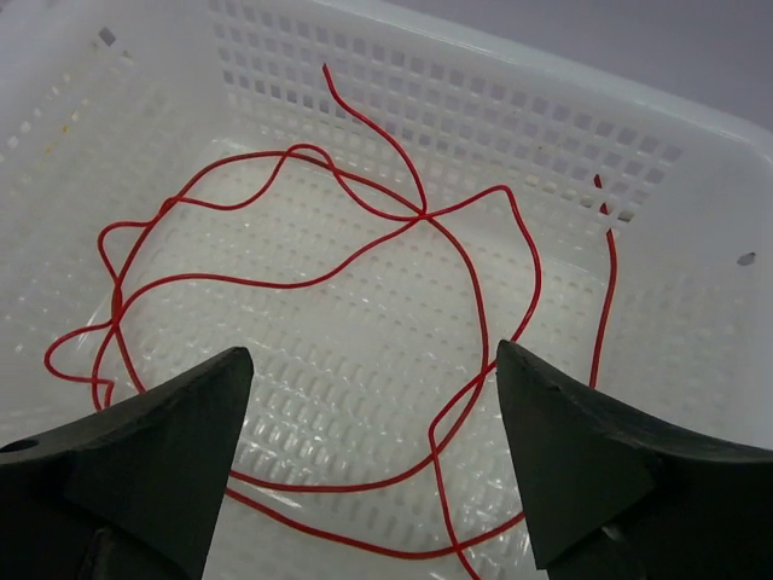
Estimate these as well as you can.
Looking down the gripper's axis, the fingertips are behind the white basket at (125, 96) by 171 mm.
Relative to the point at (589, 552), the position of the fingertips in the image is higher.
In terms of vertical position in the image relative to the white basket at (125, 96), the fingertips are further down.
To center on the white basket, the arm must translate left.
